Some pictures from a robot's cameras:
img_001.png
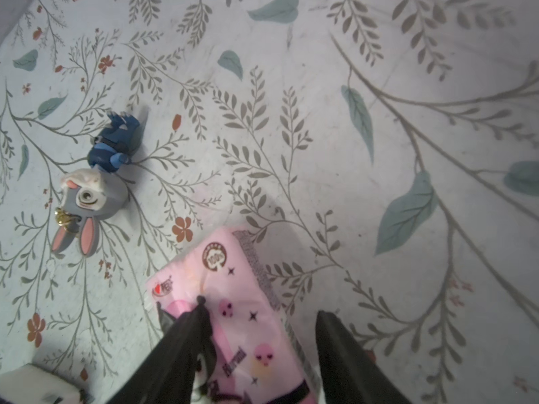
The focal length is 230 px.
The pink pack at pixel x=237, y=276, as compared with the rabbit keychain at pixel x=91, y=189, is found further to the right in the image.
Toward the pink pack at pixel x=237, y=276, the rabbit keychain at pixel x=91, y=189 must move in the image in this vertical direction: down.
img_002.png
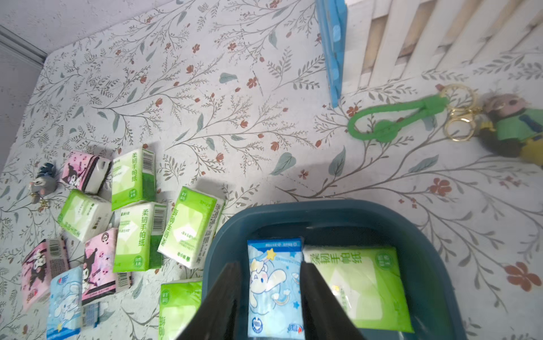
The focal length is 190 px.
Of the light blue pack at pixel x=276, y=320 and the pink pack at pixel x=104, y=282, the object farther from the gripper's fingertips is the pink pack.
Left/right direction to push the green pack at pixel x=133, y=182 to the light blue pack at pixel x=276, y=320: right.
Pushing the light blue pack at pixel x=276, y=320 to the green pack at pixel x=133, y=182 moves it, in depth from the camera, farther
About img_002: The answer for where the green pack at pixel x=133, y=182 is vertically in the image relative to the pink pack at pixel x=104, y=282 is up.
